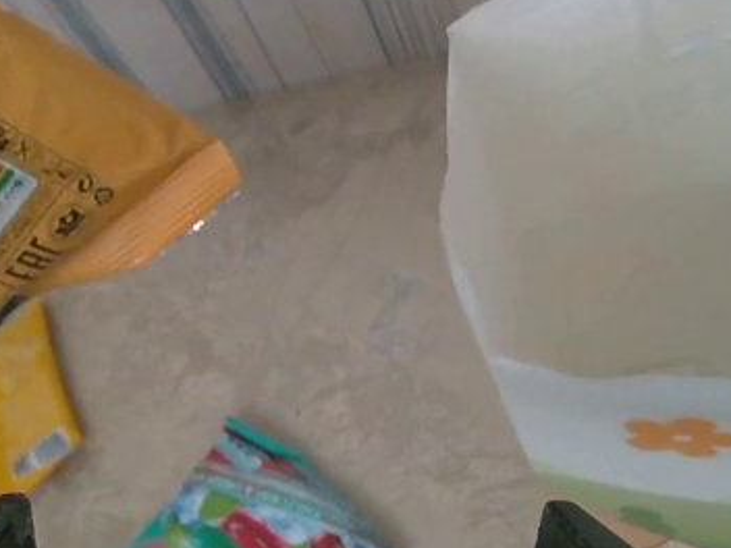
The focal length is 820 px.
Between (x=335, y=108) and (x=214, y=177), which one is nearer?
(x=214, y=177)

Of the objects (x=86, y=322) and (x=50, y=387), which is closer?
(x=50, y=387)

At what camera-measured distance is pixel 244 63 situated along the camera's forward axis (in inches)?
24.64

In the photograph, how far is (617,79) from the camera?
277mm

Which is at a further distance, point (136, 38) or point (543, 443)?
point (136, 38)

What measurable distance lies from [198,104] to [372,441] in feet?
1.100

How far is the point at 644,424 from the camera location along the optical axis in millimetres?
192

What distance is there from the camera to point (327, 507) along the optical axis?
0.440 meters

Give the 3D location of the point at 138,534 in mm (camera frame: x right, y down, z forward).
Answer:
(-140, 160, 491)

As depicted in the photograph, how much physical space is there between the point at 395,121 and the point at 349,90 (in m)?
0.054

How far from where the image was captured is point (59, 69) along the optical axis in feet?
0.516

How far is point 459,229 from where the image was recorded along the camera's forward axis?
0.219 meters

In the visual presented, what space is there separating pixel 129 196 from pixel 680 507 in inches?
6.77

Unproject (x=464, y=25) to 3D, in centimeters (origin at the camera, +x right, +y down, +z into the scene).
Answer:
(2.9, -7.4, 24.8)

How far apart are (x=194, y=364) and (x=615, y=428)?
385mm

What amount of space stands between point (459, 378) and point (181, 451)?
0.593 feet

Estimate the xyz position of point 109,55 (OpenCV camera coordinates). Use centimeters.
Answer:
(-20.1, -17.1, 62.0)

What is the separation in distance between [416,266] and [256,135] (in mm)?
186

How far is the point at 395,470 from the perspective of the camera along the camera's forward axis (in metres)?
0.463

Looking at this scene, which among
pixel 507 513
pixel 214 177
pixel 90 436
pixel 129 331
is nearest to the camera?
pixel 214 177

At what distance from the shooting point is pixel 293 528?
433 millimetres

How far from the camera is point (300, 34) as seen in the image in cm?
60.0

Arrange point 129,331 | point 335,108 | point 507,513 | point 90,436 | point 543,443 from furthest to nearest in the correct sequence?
point 335,108 → point 129,331 → point 90,436 → point 507,513 → point 543,443
